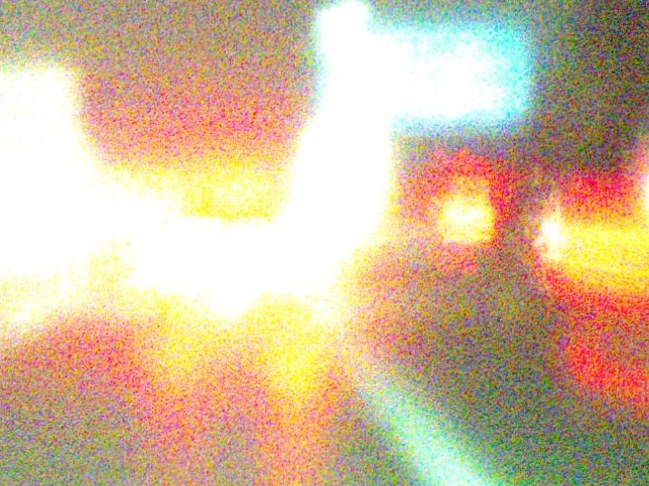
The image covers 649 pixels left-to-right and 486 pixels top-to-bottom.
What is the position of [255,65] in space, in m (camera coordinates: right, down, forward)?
(-0.92, -2.36, 46.19)

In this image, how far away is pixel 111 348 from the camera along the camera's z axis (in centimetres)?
4627

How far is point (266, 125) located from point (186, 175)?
1.26 meters

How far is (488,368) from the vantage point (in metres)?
46.2

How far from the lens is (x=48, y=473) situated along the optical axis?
1824 inches

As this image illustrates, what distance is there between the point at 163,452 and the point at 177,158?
12.9ft

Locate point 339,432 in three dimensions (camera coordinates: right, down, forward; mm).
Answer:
(194, 2522, 46342)

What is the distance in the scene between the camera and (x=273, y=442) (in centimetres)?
4632

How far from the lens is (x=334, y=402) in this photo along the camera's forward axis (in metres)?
46.4

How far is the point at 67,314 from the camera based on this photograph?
152 feet

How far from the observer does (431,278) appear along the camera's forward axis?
4630cm

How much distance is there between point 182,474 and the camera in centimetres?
4629

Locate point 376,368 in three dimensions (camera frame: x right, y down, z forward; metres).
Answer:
(0.70, 1.68, 46.29)

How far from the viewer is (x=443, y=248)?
46165mm

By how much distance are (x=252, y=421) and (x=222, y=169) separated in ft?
11.1
